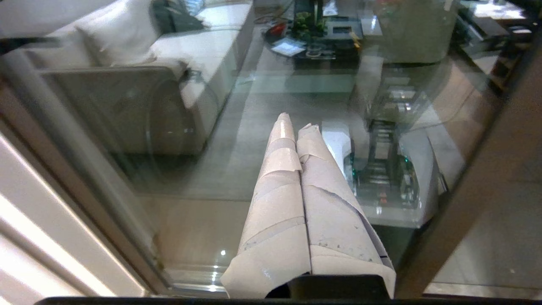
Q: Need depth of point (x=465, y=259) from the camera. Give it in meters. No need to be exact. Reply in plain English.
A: The distance from the camera to point (x=465, y=259) is 1.15 m.
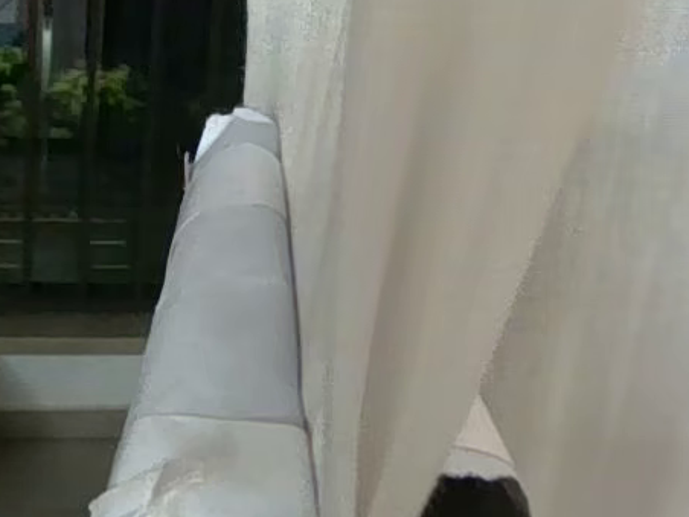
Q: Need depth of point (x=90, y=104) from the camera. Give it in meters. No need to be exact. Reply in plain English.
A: The distance from the camera to point (x=90, y=104) is 1.91 m.
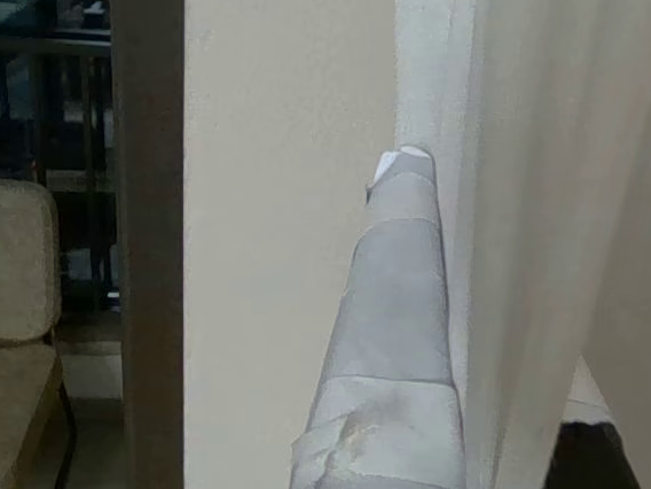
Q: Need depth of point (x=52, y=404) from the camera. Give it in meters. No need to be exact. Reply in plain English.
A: The distance from the camera to point (x=52, y=404) is 1.67 m.
